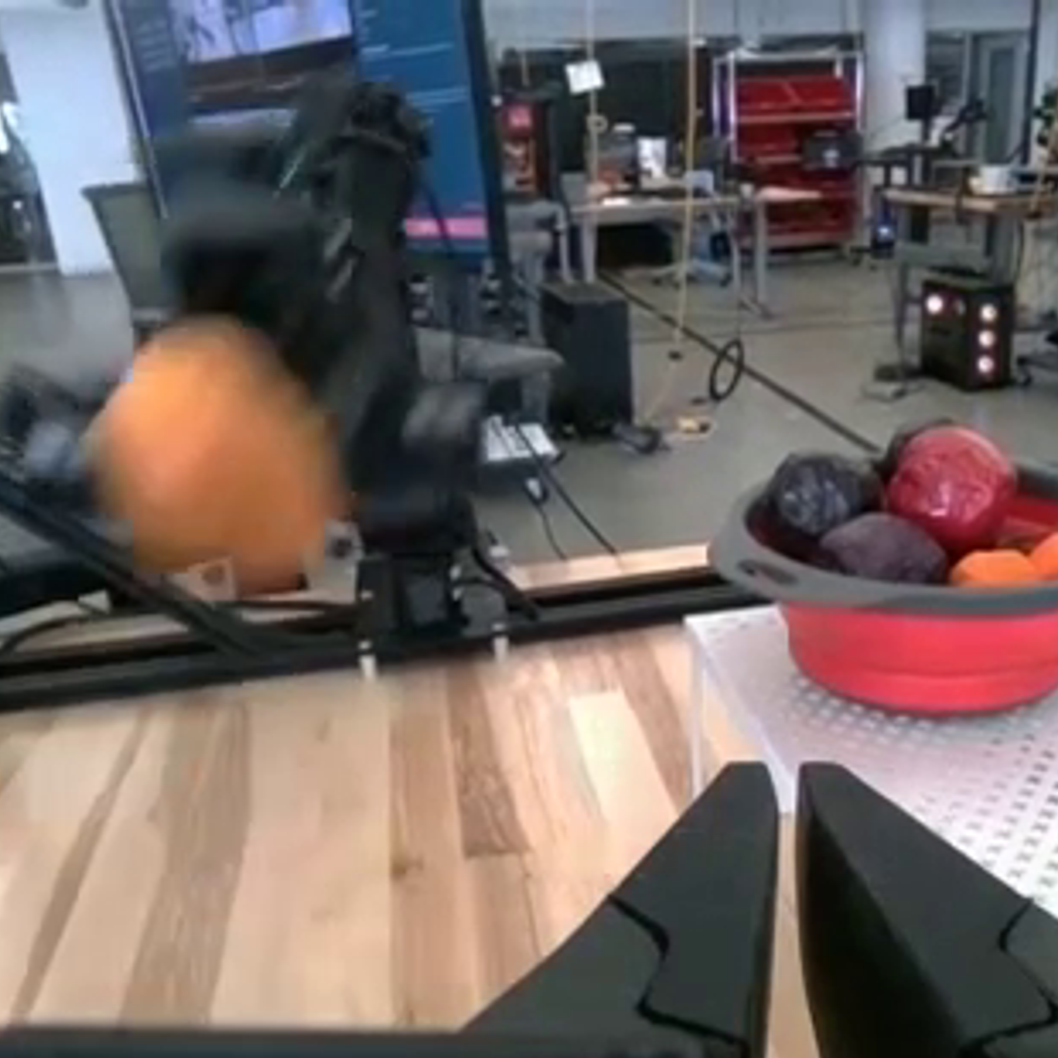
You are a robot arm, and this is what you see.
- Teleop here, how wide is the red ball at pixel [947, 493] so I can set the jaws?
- 5.6cm.
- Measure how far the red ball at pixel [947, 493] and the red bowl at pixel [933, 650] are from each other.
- 8.2cm.
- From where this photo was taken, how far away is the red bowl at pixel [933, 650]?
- 47.6cm.
